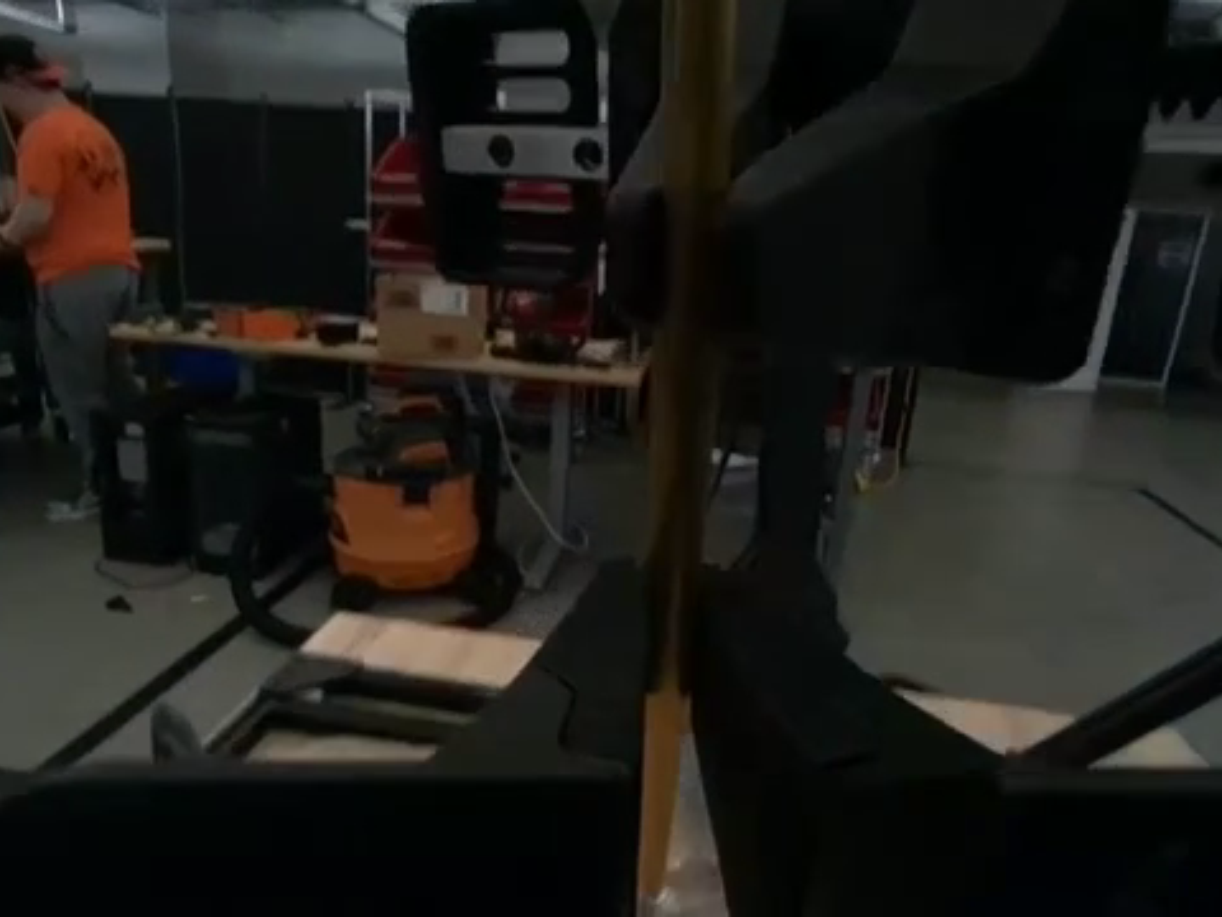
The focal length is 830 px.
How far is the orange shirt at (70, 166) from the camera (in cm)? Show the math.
Physical size: about 49.9 cm
Opposite edges: (62, 105), (84, 269)
Size in the image = sqrt((84 - 62)^2 + (269 - 105)^2) = 165 px
Distance = focal length * physical size / size in the image = 830 * 49.9 / 165 = 251.0 cm
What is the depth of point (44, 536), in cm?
296.4
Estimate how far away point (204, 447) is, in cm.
267.6
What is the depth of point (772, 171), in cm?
7.8
